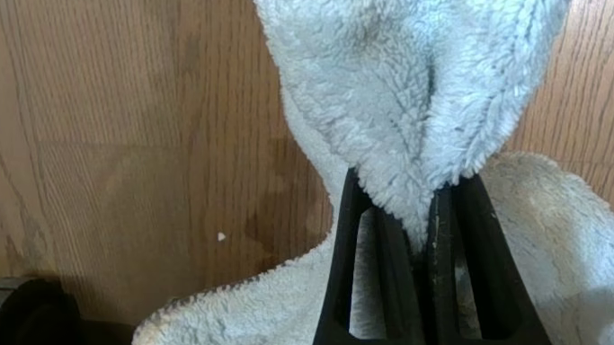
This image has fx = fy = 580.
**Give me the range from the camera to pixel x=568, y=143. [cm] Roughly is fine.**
46 cm

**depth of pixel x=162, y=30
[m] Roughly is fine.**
0.48 m

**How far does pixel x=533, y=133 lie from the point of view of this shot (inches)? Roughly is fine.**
18 in

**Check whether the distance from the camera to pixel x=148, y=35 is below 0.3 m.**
no

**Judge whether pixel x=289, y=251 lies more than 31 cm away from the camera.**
yes

